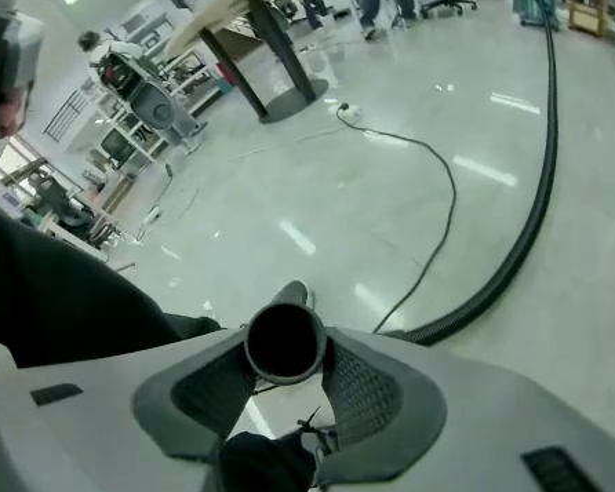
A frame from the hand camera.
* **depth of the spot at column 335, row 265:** 23.0 inches.
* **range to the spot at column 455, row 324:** 13.0 inches.
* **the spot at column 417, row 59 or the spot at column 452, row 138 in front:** The spot at column 452, row 138.
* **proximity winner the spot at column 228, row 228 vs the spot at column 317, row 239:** The spot at column 317, row 239.
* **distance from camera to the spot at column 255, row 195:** 36.4 inches.
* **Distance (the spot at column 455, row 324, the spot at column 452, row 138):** 24.3 inches.
